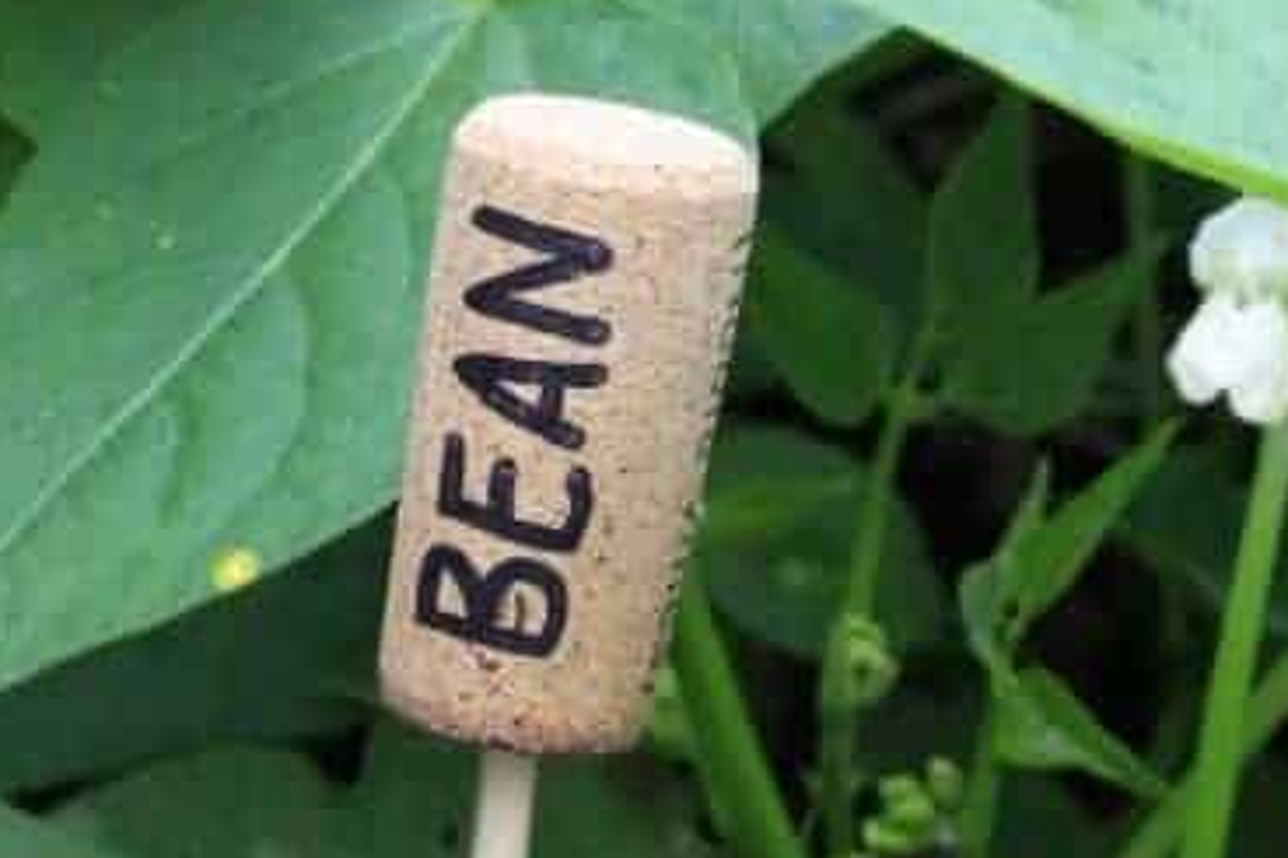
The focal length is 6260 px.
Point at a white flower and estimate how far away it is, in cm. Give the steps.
Location: (1247, 309)
Opposite edges: (1237, 418), (1261, 197)
Apparent span = sqrt((1261 - 1237)**2 + (418 - 197)**2) = 222 px
Real span ~ 1.7 cm
Depth = focal length * real span / apparent span = 6260 * 1.7 / 222 = 47.9 cm
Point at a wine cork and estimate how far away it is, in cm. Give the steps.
Location: (561, 418)
Opposite edges: (505, 747), (617, 103)
Apparent span = sqrt((617 - 505)**2 + (747 - 103)**2) = 654 px
Real span ~ 4.3 cm
Depth = focal length * real span / apparent span = 6260 * 4.3 / 654 = 41.2 cm
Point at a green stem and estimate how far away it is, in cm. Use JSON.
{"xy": [1209, 761], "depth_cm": 48.8}
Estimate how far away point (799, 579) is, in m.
0.553
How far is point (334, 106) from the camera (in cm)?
47.2
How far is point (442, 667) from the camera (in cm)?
42.2
